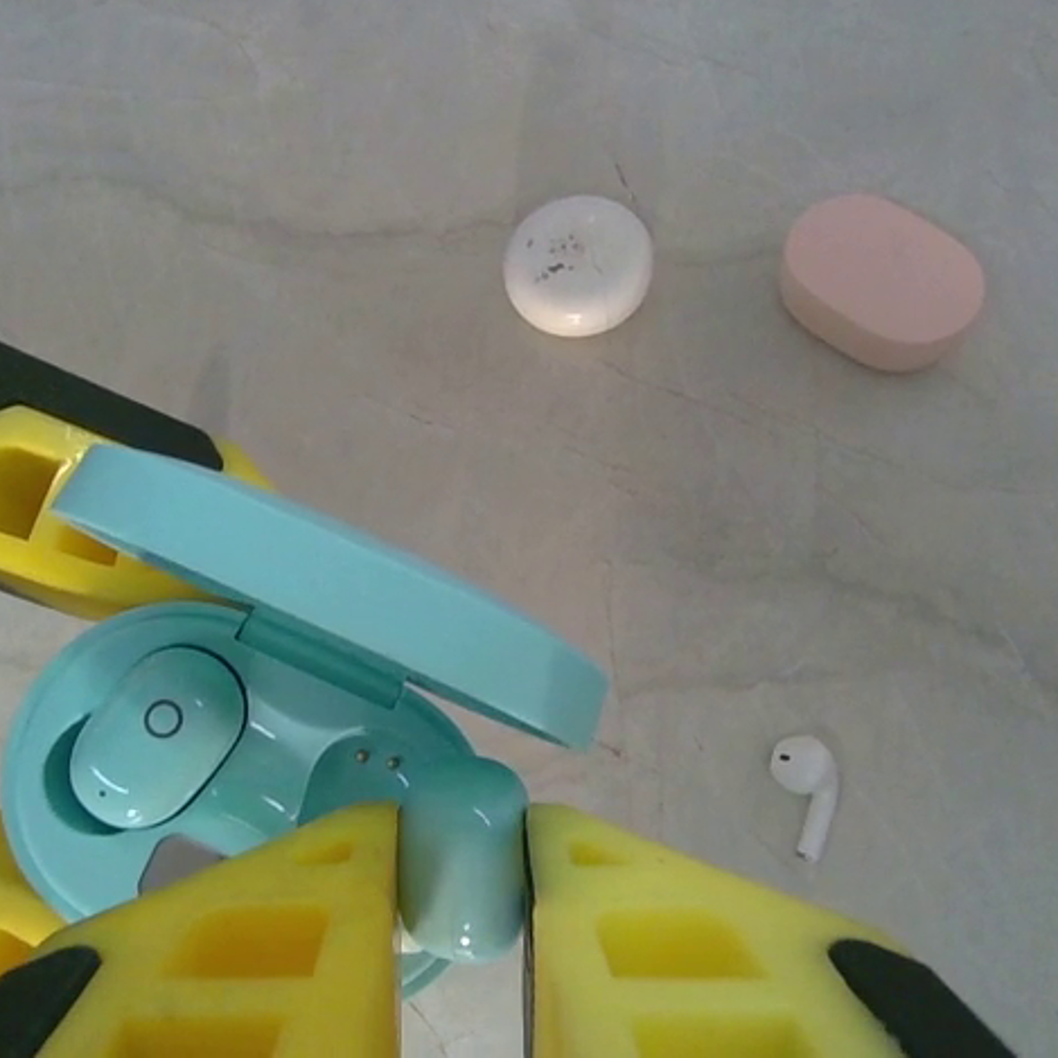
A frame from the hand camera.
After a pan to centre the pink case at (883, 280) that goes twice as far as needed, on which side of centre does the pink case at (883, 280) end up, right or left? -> left
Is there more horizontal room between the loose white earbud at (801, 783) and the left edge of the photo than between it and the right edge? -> yes
